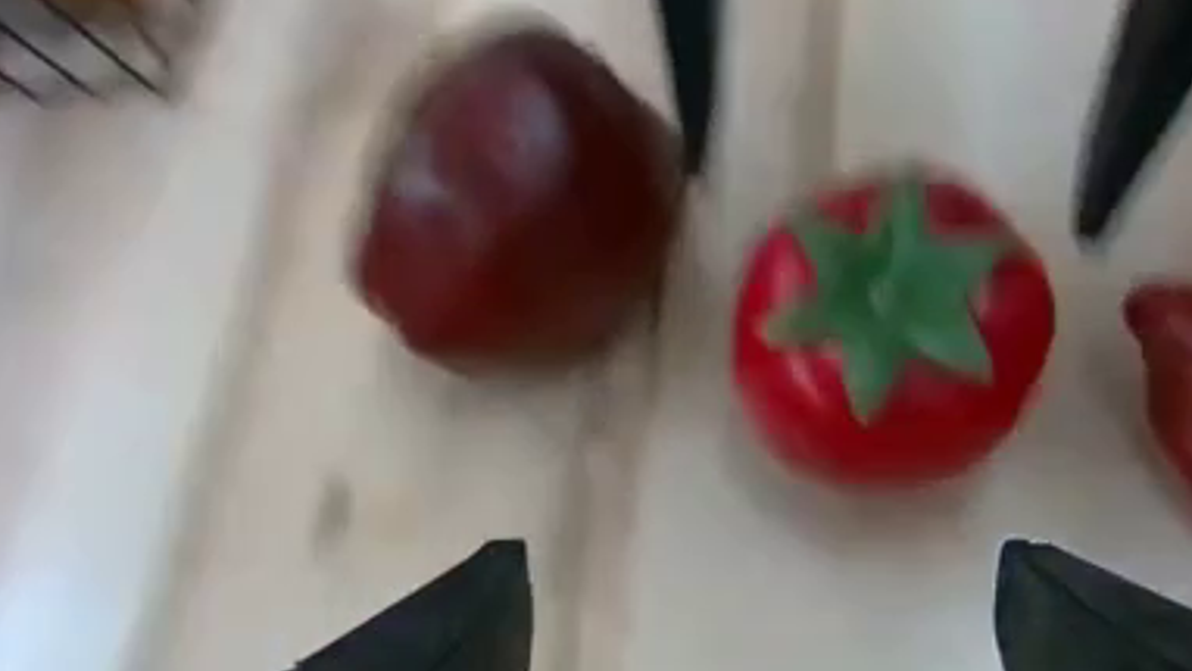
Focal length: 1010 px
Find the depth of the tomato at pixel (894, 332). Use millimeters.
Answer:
194 mm
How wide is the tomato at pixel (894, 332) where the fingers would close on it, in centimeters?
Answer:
6.4 cm
